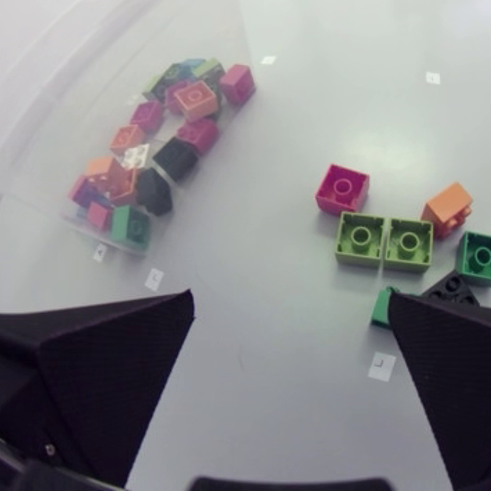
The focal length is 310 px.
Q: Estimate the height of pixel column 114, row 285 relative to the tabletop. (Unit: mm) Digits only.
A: 0
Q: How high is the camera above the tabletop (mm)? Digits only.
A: 222
